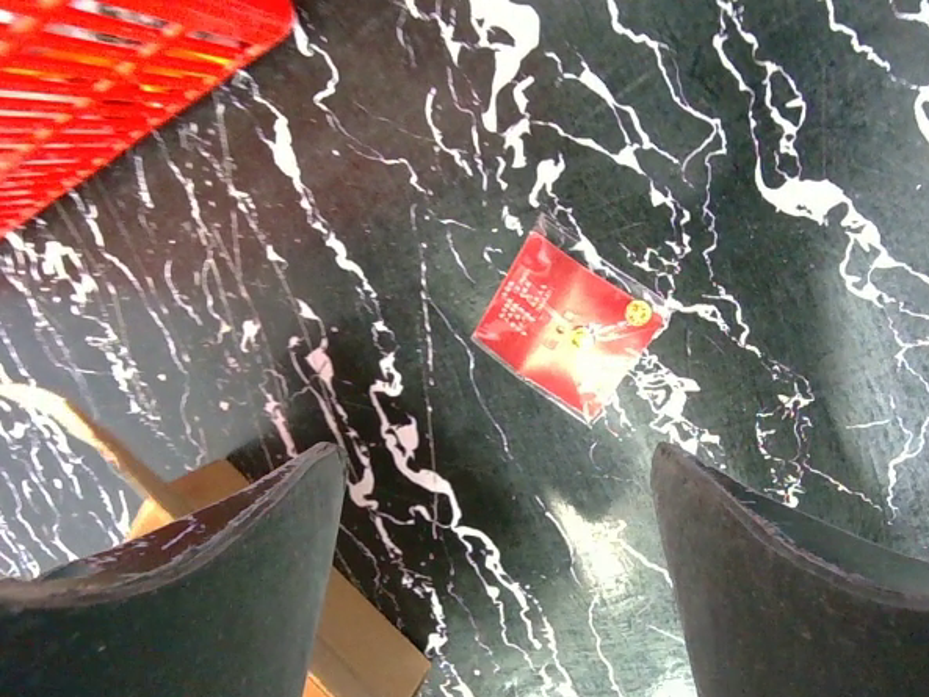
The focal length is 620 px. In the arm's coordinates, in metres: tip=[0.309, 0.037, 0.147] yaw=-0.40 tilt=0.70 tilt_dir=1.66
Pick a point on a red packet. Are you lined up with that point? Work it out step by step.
Red packet: at (572, 332)
Where the gripper would land if lowered vertically: (616, 350)
Error right in the picture: about -0.020 m
Error up in the picture: about 0.008 m
Picture right, in the arm's axes = (cos(yaw), sin(yaw)) = (cos(-0.40), sin(-0.40)) = (0.921, -0.389)
Picture up, in the arm's axes = (-sin(yaw), cos(yaw)) = (0.389, 0.921)
Move = error right * picture right + error up * picture up = -0.020 * (0.921, -0.389) + 0.008 * (0.389, 0.921) = (-0.015, 0.015) m
Target = tip + move = (0.309, 0.037) + (-0.015, 0.015) = (0.294, 0.052) m
Length of the move = sqrt((-0.015)^2 + 0.015^2) = 0.021 m
Lined up (within 0.02 m)? 0.021 >= 0.02, so no
